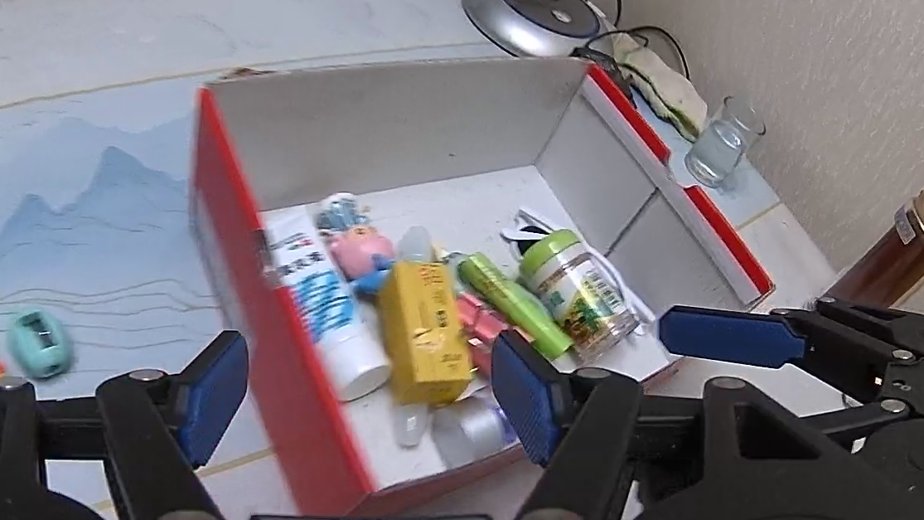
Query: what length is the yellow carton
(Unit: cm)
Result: 8
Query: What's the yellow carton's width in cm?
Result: 4
